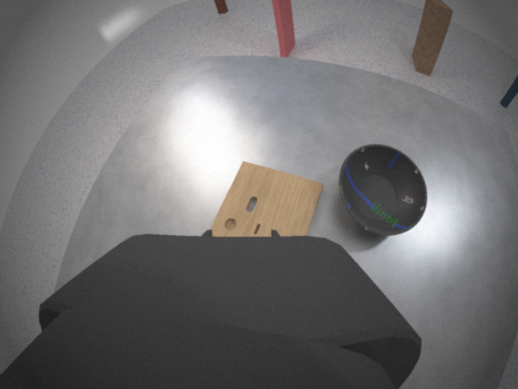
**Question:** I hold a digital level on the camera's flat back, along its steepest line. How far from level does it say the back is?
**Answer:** about 26°

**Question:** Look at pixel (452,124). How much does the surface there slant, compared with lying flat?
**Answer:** about 0°

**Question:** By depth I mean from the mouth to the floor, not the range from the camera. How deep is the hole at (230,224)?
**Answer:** about 0.6 cm

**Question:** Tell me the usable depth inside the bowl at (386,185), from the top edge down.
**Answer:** about 3.7 cm

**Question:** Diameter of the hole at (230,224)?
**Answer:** about 1.7 cm

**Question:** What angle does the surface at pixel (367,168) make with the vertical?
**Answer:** about 50°

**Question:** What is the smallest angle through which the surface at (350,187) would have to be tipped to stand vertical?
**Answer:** about 49°

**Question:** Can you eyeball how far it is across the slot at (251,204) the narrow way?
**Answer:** about 1.1 cm

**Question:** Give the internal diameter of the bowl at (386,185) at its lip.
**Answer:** about 12.2 cm

